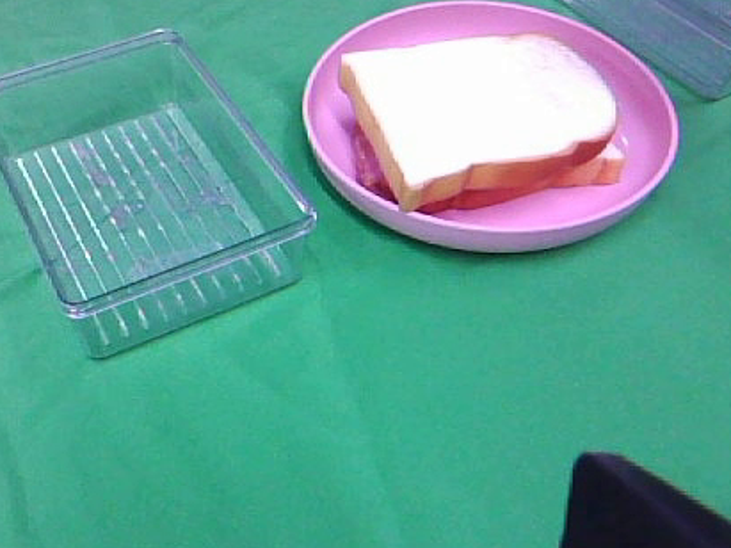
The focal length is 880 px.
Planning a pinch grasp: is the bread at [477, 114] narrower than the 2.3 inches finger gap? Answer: No.
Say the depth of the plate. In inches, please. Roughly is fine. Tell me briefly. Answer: Around 19 inches.
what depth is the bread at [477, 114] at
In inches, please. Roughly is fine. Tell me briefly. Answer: It's about 19 inches away.
